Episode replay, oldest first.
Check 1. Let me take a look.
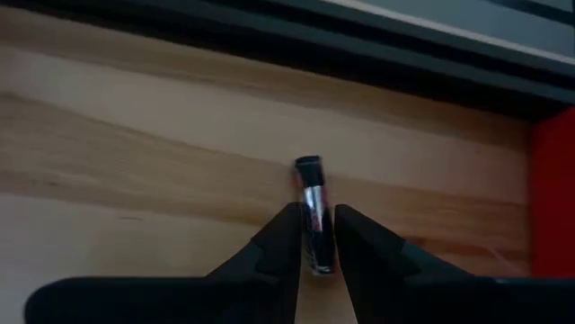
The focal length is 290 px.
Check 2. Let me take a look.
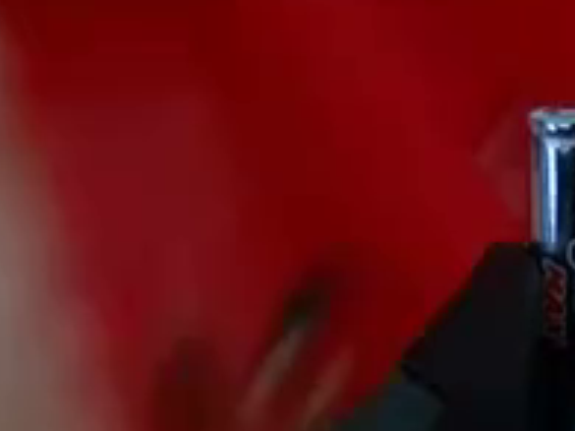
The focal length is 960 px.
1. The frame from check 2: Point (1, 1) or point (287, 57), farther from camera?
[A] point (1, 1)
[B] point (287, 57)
A
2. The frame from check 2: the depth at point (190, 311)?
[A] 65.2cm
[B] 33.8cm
B
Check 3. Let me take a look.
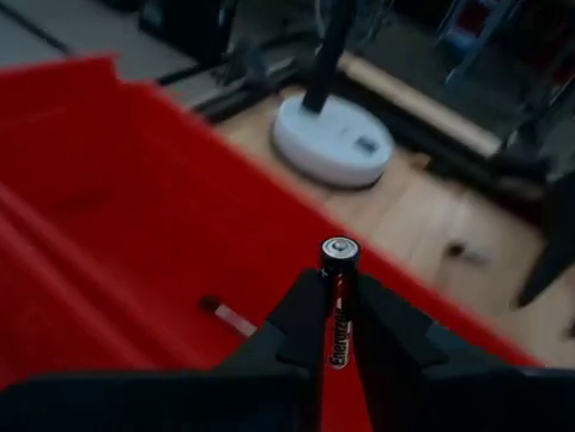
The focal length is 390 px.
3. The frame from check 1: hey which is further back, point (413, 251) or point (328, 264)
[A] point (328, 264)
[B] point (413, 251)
A
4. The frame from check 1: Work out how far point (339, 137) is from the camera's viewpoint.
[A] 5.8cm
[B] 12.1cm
B
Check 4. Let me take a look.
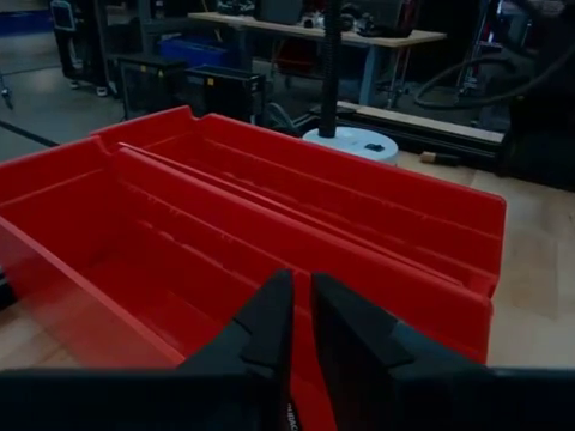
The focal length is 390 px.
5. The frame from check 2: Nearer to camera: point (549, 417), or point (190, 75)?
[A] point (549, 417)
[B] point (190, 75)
A
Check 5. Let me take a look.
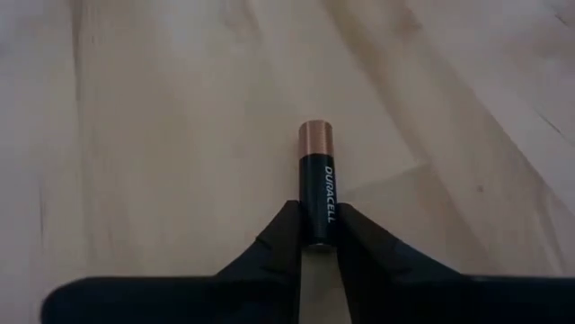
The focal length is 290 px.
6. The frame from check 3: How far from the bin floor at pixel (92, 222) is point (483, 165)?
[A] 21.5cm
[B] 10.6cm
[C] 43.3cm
C
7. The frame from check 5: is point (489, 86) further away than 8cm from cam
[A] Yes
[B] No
A
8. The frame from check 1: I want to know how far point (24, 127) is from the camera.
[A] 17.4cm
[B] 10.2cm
B
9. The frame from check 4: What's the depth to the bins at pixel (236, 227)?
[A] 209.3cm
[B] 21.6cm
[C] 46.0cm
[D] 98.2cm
B
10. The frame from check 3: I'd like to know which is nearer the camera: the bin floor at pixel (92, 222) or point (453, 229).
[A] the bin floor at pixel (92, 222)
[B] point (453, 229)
A
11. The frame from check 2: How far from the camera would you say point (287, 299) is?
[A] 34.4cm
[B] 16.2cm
A
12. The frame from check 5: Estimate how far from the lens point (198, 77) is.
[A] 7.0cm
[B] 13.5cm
B
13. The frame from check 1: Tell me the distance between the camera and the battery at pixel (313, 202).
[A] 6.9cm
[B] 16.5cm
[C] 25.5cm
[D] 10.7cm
D
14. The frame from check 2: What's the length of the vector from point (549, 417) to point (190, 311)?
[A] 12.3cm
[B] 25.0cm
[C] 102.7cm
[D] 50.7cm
B
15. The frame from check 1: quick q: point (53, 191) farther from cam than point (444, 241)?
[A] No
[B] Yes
A
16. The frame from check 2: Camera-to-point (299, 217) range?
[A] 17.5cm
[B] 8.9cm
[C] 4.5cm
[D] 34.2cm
D
